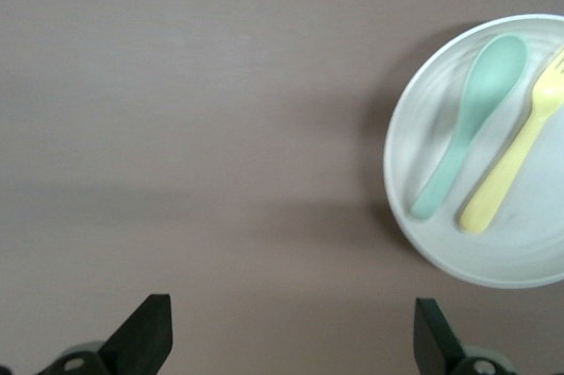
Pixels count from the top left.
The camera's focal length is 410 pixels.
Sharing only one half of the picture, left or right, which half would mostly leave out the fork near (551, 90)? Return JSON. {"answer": "left"}
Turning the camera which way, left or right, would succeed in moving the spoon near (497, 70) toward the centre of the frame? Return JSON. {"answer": "right"}
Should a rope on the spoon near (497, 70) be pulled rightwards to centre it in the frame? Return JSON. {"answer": "no"}
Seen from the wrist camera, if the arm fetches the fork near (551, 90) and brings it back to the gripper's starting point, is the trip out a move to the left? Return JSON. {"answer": "no"}
